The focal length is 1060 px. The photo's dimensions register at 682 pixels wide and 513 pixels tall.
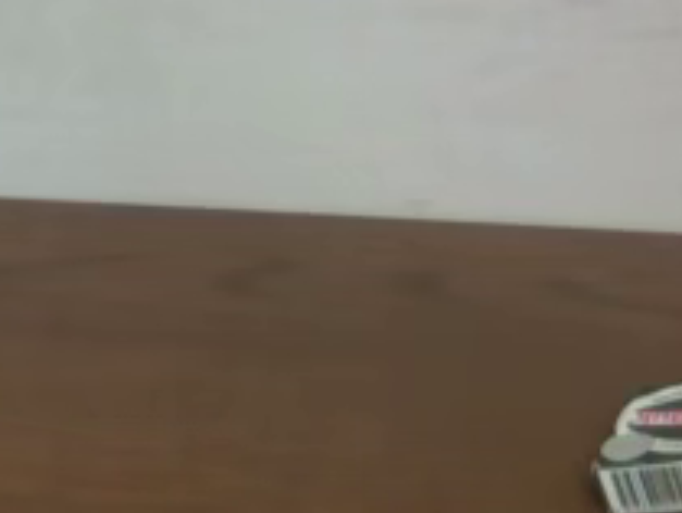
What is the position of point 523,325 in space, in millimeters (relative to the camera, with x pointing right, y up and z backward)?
(81, -33, -523)

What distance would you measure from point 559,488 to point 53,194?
32.4 cm

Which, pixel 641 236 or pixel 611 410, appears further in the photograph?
pixel 641 236

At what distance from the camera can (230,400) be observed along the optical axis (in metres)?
0.44

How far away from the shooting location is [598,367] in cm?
49.6

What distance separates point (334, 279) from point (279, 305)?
4.2 centimetres

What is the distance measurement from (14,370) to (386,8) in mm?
266

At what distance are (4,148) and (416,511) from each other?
1.060 ft

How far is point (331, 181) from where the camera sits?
0.60 meters

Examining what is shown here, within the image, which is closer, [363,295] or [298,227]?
[363,295]

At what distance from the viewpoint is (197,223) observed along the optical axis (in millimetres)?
583

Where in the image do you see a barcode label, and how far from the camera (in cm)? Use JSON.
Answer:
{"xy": [651, 491], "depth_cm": 38.9}

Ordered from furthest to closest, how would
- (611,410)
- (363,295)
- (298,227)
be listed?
(298,227) > (363,295) > (611,410)

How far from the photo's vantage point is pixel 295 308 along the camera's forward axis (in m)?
0.51

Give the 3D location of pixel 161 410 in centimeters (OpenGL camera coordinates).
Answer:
(-7.3, -6.2, -42.4)

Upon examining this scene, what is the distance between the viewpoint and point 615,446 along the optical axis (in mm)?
396

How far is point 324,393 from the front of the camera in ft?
1.48

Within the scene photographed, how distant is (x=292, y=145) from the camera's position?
59.1cm
